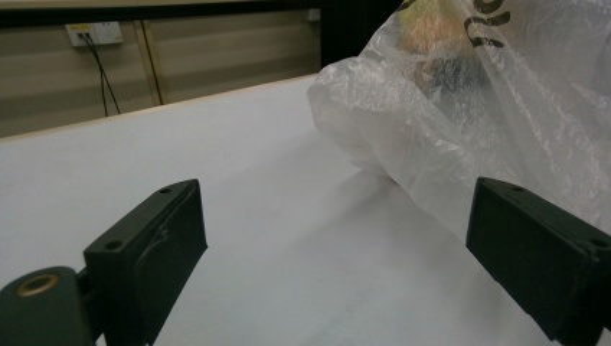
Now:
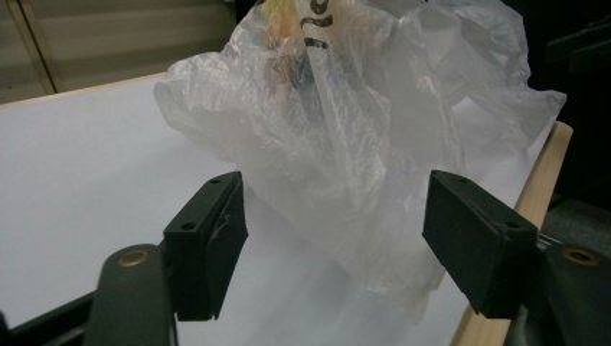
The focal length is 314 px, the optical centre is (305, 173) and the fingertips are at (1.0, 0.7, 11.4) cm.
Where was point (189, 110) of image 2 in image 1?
[348, 110]
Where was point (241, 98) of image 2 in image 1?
[405, 99]
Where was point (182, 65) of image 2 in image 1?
[334, 68]
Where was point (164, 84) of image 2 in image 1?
[323, 85]
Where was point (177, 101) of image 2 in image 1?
[335, 101]
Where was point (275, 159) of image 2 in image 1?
[447, 162]
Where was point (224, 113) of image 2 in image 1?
[388, 113]
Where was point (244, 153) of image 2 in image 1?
[404, 156]
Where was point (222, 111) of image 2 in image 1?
[386, 112]
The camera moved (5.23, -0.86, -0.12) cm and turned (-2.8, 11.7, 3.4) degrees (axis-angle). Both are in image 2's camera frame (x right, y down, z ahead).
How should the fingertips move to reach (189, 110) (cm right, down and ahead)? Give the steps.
Same point in image 1: (348, 110)
Lens distortion: small
With the camera's turn undone = (348, 110) rotated by (2.8, -11.7, -3.4) degrees = (279, 94)
Disparity in x = 279 − 189 = 90 px
Pixels from centre = 279 − 305 = -26 px
Depth = (focal length × move right − pixels from centre × move ahead) / disparity = (314 × 5.23 − (-26) × (-0.12)) / 90 = (1642.22 − 3.12) / 90 = 1639.1 / 90 = 18.2 cm
Right of the camera = (x − centre x) × depth / focal length = (189 − 305) × 18.2 / 314 = -6.7 cm
Down from the camera = (y − centre y) × depth / focal length = (110 − 173) × 18.2 / 314 = -3.7 cm
From the fingertips = (right, down, depth) − fingertips = (-6.7, -3.7, 18.2) − (1.0, 0.7, 11.4) = (-7.7, -4.4, 6.8) cm
Between the fingers? no
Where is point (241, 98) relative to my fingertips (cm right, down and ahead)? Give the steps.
Same point in image 1: (405, 99)
Lens distortion: small
With the camera's turn undone = (405, 99) rotated by (2.8, -11.7, -3.4) degrees = (334, 82)
Disparity in x = 334 − 241 = 93 px
Pixels from centre = 334 − 305 = 29 px
Depth = (focal length × move right − pixels from centre × move ahead) / disparity = (314 × 5.23 − 29 × (-0.12)) / 93 = (1642.22 − (-3.48)) / 93 = 1645.7 / 93 = 17.7 cm
Right of the camera = (x − centre x) × depth / focal length = (241 − 305) × 17.7 / 314 = -3.6 cm
Down from the camera = (y − centre y) × depth / focal length = (98 − 173) × 17.7 / 314 = -4.2 cm
From the fingertips = (right, down, depth) − fingertips = (-3.6, -4.2, 17.7) − (1.0, 0.7, 11.4) = (-4.6, -4.9, 6.3) cm
Between the fingers? no
